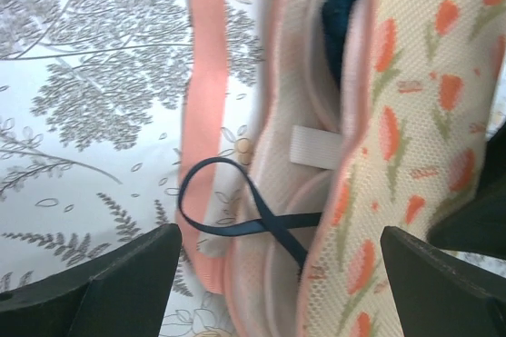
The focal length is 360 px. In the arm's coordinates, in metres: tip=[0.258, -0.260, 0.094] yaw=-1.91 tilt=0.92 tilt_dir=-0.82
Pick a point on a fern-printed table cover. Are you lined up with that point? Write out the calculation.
Fern-printed table cover: pixel (95, 42)
Going straight down, the gripper lands at: (230, 215)
Error right in the image ≈ -0.062 m
Error up in the image ≈ 0.087 m
Image right, in the arm's axes = (cos(yaw), sin(yaw)) = (cos(-1.91), sin(-1.91)) = (-0.333, -0.943)
Image up, in the arm's axes = (-sin(yaw), cos(yaw)) = (0.943, -0.333)
Move = error right * image right + error up * image up = -0.062 * (-0.333, -0.943) + 0.087 * (0.943, -0.333) = (0.103, 0.029) m
New position = tip + move = (0.258, -0.260) + (0.103, 0.029) = (0.361, -0.231) m
Length of the move = sqrt(0.103^2 + 0.029^2) = 0.107 m
Lined up (within 0.02 m)? 0.107 >= 0.02, so no
